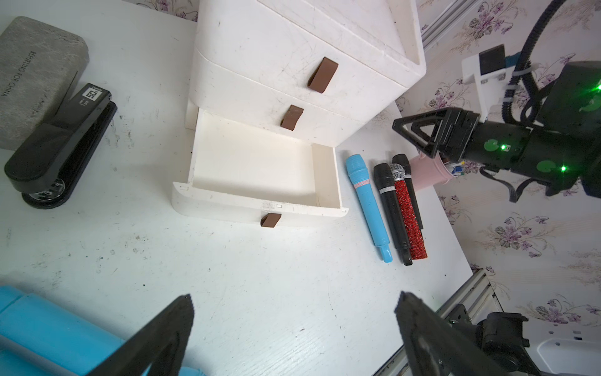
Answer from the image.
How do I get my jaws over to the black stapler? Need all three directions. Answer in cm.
24.8 to the left / 1.5 up / 15.0 forward
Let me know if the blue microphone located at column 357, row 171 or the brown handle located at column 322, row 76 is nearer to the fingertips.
brown handle
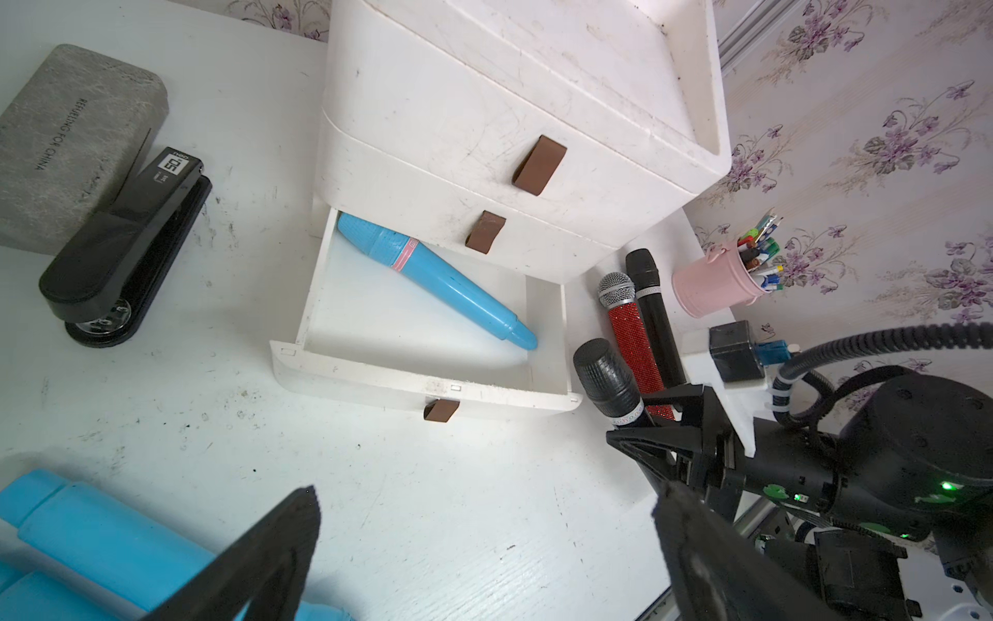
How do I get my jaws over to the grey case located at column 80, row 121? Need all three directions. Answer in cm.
30.5 to the left / 8.6 up / 22.7 forward
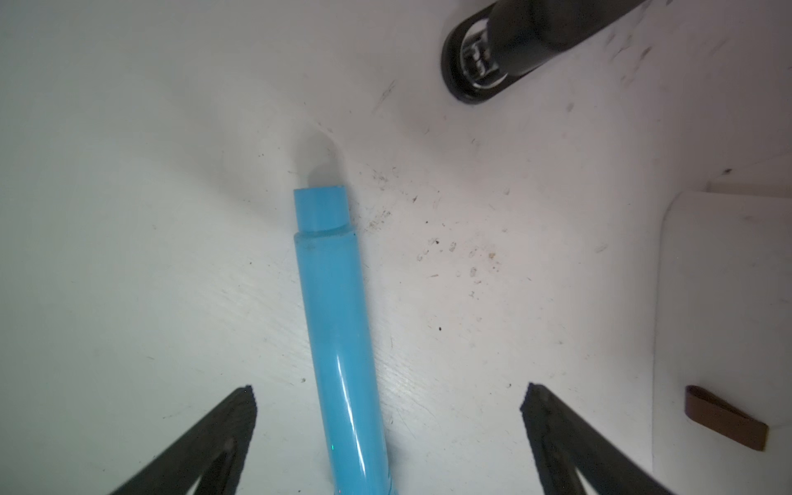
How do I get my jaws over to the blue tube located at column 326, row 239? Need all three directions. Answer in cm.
2.9 to the left / 3.3 up / 4.9 forward
